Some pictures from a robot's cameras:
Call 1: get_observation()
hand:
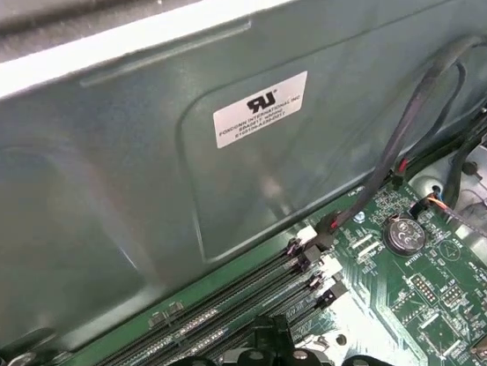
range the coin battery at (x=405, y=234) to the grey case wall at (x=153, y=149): 6.3 inches
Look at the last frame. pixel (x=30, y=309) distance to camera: 4.8 inches
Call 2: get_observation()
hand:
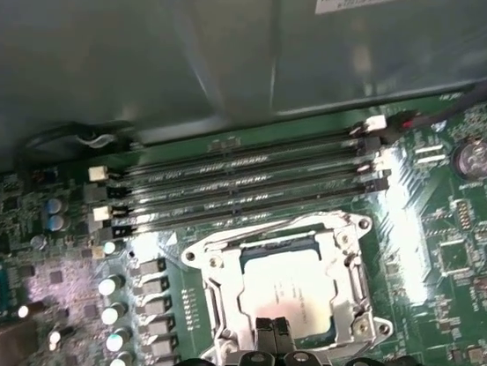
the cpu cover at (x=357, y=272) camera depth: 7.0 inches
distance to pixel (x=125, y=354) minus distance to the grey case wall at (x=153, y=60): 2.9 inches
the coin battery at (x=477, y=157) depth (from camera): 7.1 inches
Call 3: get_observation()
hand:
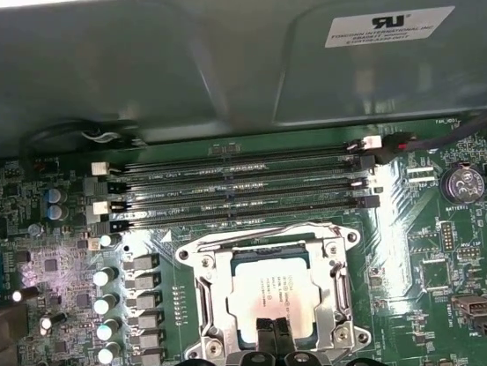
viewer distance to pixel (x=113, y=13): 3.1 inches
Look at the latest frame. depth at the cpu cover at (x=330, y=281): 7.3 inches
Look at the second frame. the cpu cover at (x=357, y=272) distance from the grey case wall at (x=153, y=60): 5.5 inches
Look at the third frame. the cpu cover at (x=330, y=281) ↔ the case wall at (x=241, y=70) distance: 4.9 inches
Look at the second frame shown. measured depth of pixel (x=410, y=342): 7.0 inches
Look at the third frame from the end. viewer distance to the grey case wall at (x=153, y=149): 3.5 inches
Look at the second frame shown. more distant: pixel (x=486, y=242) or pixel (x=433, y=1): pixel (x=486, y=242)
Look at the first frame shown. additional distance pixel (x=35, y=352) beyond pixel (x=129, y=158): 2.4 inches
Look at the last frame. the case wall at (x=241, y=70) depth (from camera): 4.5 inches
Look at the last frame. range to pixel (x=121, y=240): 7.8 inches
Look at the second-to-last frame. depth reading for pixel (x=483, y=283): 6.9 inches
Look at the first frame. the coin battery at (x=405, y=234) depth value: 7.6 inches
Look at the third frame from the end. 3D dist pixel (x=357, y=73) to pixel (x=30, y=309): 5.4 inches
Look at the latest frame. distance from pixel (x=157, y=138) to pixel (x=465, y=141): 7.0 inches
